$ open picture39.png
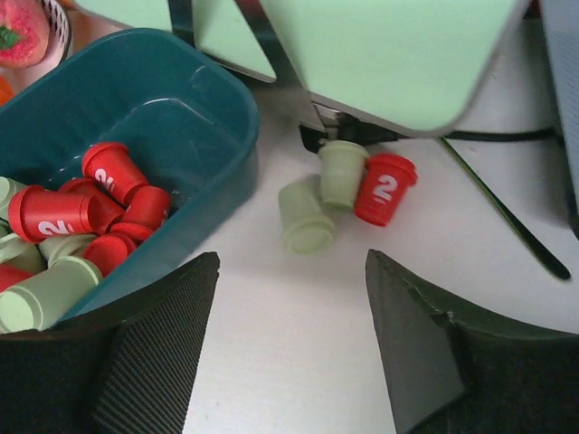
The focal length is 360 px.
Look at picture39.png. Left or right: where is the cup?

right

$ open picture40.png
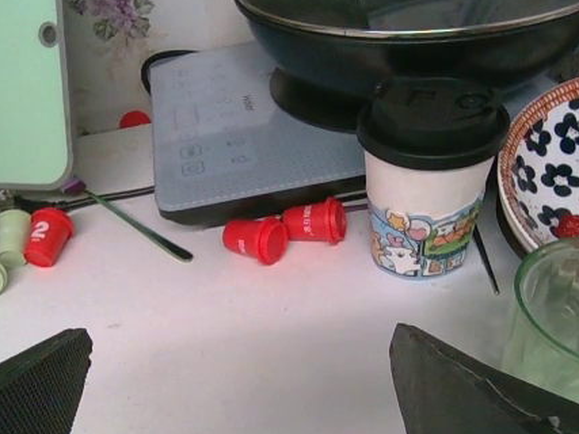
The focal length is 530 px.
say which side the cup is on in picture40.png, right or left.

right

